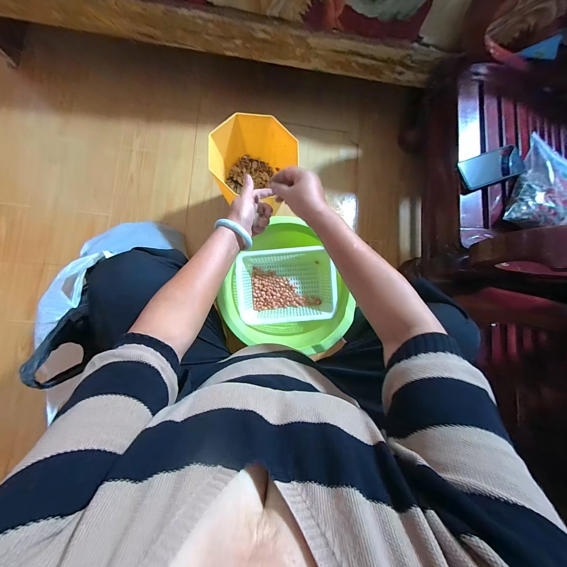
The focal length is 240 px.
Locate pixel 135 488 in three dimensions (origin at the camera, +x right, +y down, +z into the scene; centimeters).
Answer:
(-10.5, 14.5, 17.0)

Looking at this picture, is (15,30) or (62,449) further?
(15,30)

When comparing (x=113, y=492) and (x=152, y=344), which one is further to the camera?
(x=152, y=344)

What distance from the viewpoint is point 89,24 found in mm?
642

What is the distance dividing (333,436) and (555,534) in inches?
5.56

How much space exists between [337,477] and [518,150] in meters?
0.86

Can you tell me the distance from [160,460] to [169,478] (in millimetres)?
19

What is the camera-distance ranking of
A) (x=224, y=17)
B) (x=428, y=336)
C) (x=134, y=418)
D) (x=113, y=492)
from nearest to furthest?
(x=113, y=492), (x=134, y=418), (x=428, y=336), (x=224, y=17)

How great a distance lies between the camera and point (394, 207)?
2.926ft

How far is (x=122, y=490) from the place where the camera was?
0.548 ft

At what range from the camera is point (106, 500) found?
0.525ft

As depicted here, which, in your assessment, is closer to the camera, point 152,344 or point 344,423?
point 344,423

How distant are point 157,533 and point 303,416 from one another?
13.8 cm

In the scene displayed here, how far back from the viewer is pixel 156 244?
2.044ft

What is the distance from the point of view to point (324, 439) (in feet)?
0.72

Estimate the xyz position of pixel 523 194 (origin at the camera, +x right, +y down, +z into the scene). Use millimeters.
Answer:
(569, -210, 567)

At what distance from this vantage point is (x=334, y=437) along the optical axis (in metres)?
0.22

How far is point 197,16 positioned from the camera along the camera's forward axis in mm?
613

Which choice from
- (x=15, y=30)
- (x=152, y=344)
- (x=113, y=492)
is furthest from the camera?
(x=15, y=30)

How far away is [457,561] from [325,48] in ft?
3.26

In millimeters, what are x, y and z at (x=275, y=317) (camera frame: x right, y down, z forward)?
(-24, 107, 745)

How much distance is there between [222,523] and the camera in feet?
0.55

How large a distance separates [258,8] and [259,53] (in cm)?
10.7
